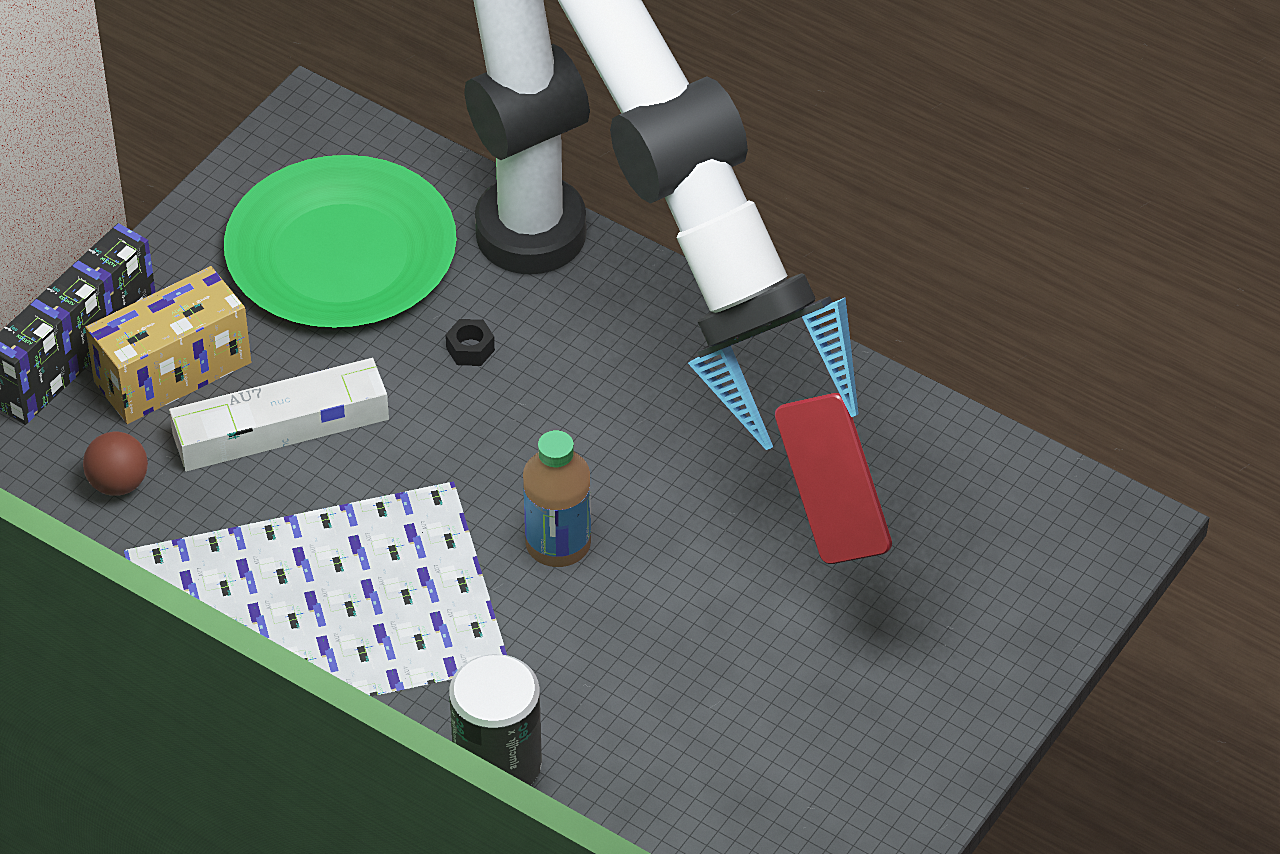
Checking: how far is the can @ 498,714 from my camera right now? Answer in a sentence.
The can @ 498,714 sits about 3.26 m away.
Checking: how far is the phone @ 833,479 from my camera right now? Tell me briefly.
Approximately 3.33 m.
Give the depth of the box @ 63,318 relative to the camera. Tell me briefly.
About 3.57 m.
